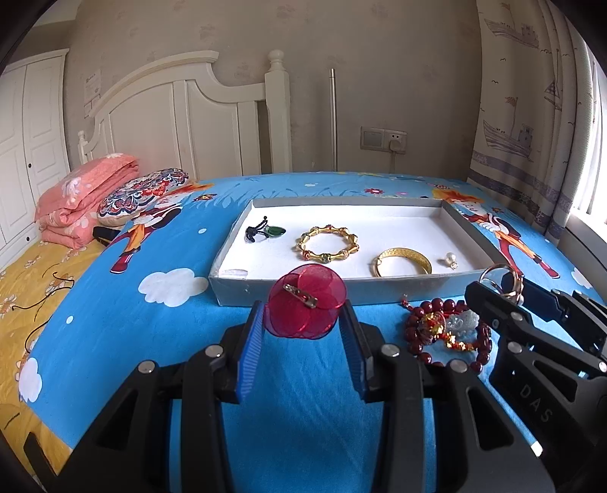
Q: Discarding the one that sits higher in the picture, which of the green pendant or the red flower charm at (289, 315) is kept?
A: The red flower charm.
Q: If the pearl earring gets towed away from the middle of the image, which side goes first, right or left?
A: Right.
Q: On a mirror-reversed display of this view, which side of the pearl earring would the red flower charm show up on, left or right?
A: Right.
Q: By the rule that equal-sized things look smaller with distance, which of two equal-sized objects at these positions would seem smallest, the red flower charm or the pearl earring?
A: The pearl earring.
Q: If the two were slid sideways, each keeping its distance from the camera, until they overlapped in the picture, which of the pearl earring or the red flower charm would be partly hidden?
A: The pearl earring.
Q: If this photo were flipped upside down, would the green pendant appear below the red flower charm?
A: Yes.
